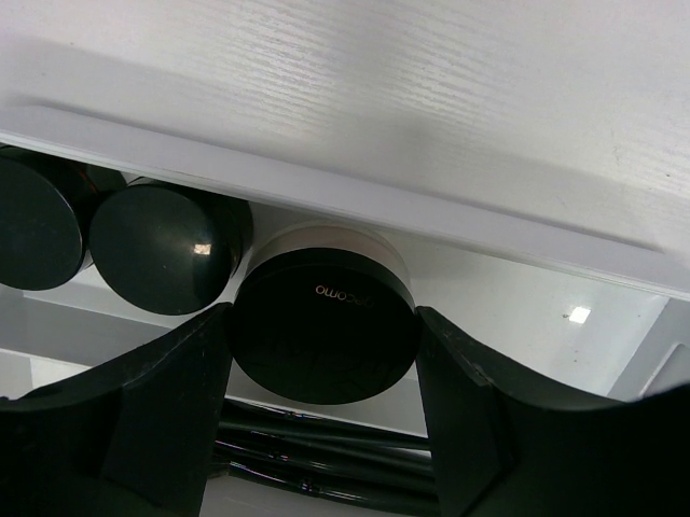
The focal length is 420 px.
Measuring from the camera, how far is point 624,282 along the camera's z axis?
0.13 meters

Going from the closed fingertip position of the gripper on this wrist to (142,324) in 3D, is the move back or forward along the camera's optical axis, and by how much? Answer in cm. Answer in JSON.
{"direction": "forward", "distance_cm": 2.7}

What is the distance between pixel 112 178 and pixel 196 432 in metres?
0.09

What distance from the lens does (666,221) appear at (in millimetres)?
158

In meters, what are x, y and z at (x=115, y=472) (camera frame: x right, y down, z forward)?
(-0.038, 0.035, 0.070)

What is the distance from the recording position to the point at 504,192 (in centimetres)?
15.6

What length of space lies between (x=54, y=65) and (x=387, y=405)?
177 mm

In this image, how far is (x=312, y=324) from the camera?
0.14 m

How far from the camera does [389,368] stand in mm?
142

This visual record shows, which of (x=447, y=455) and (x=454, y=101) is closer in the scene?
(x=447, y=455)

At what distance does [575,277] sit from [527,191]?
4.1cm

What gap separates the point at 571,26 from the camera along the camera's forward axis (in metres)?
0.13

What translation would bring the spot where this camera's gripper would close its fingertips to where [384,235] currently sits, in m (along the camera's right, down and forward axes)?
(0.022, -0.028, 0.010)

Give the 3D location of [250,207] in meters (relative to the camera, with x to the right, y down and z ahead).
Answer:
(-0.034, -0.022, 0.158)

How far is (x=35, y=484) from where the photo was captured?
57 mm

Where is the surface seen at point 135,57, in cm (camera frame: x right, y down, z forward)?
(-7.0, -7.1, 14.2)

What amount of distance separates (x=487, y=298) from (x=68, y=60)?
0.579 ft

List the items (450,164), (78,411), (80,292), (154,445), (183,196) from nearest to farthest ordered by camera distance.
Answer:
(78,411) < (154,445) < (183,196) < (450,164) < (80,292)

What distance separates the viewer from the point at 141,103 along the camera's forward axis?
5.83 inches

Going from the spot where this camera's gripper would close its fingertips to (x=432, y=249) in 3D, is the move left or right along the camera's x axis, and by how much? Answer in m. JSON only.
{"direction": "right", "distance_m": 0.041}

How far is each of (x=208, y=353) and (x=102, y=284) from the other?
84 mm

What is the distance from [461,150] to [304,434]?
0.444 feet

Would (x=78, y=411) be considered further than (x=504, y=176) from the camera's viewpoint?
No

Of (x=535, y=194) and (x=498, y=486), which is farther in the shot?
(x=535, y=194)

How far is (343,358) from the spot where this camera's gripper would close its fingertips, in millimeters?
17

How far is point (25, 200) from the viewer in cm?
12.6

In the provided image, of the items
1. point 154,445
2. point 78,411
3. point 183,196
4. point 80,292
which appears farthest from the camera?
point 80,292
